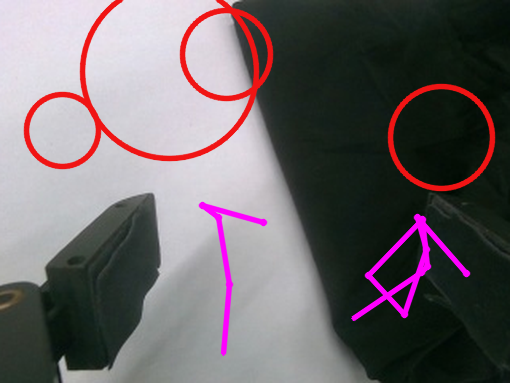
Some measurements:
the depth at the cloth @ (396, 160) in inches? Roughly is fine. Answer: 7 in.
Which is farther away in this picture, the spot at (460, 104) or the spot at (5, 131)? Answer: The spot at (460, 104).
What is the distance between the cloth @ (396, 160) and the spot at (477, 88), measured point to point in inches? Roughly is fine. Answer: 3 in.
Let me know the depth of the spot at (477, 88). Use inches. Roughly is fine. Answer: 8 in.
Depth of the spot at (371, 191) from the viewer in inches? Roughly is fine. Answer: 6 in.
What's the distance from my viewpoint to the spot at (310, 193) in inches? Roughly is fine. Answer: 6 in.
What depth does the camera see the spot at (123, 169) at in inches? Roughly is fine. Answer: 6 in.
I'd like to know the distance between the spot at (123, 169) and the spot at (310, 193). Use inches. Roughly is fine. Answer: 3 in.
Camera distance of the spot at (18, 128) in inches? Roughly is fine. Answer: 6 in.
